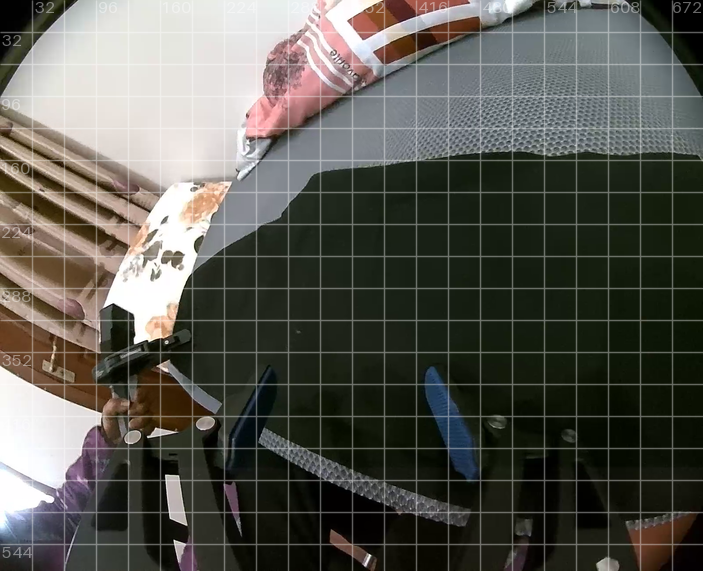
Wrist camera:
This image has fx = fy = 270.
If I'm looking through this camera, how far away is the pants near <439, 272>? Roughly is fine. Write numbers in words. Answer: fourteen centimetres
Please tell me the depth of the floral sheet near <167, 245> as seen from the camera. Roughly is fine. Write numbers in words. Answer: sixty-six centimetres
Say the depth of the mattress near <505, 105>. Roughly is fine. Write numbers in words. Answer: sixteen centimetres
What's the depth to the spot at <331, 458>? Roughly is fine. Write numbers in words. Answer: fifteen centimetres
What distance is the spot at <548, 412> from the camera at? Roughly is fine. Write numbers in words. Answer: eight centimetres
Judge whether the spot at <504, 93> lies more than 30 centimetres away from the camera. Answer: no
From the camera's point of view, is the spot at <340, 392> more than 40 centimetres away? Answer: no
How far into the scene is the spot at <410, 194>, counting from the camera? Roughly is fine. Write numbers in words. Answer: eighteen centimetres
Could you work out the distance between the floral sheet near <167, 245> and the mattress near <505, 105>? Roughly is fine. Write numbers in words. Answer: eighty-four centimetres
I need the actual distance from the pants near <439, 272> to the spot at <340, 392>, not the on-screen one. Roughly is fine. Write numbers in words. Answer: nine centimetres
